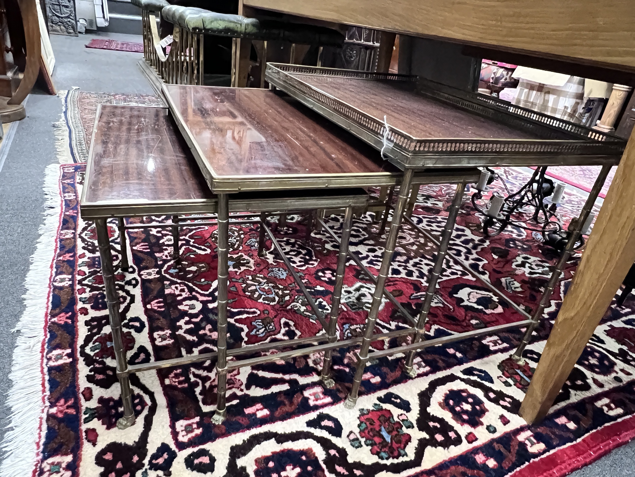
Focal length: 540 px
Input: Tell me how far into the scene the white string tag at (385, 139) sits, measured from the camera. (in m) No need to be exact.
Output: 0.90 m
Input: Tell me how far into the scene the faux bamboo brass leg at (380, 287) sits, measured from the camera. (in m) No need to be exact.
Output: 0.97 m
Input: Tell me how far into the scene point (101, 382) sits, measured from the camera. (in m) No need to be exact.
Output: 1.05 m
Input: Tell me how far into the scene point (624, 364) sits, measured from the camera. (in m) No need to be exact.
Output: 1.30 m
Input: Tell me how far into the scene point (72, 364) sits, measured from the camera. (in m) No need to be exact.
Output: 1.08 m
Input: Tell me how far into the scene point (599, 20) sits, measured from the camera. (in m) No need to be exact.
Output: 0.76 m
